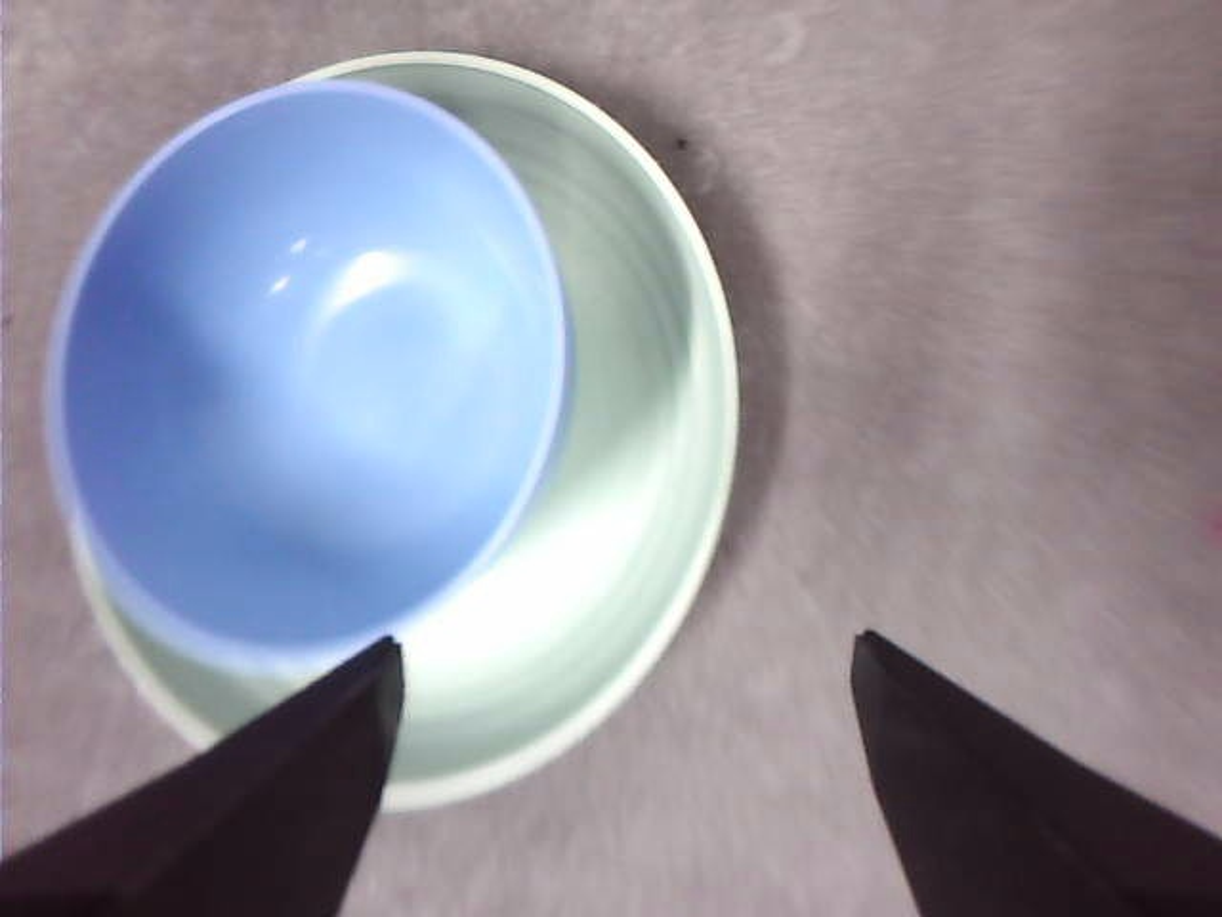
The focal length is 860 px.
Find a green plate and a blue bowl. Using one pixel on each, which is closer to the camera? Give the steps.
Green plate: at (541, 648), depth ≈ 23.6 cm
Blue bowl: at (308, 386), depth ≈ 26.9 cm
Compare the depths: 23.6 < 26.9
Closer to the camera: green plate
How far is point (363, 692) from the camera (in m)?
0.105
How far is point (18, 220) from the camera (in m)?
0.307
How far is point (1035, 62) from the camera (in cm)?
22.8
